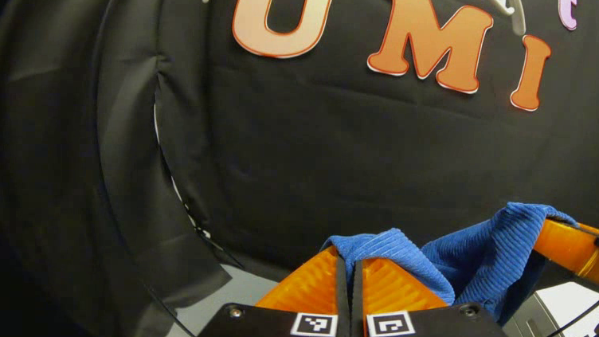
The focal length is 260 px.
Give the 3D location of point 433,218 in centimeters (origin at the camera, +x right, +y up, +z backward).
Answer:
(43.5, -20.8, -75.6)

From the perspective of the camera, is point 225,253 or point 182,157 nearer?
point 182,157

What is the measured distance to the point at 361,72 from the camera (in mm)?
608

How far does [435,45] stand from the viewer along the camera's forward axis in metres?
0.533

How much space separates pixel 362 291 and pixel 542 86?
885mm

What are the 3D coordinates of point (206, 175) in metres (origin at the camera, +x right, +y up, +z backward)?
(-0.331, -0.038, -0.867)

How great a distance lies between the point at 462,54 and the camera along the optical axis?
523 mm

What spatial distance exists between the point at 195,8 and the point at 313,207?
820 millimetres

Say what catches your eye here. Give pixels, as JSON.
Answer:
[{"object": "blue ribbed garment", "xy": [473, 244]}, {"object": "black upright pole", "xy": [99, 131]}]

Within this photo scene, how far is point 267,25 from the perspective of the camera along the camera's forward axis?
0.601m

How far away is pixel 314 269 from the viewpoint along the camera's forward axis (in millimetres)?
123

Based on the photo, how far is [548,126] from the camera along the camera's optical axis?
0.525 metres

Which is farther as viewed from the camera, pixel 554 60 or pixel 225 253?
pixel 225 253

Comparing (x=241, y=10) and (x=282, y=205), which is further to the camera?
(x=282, y=205)

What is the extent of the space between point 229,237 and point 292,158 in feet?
1.693

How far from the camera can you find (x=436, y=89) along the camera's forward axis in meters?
0.584

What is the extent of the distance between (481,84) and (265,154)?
685mm

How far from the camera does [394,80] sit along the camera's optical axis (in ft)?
1.965
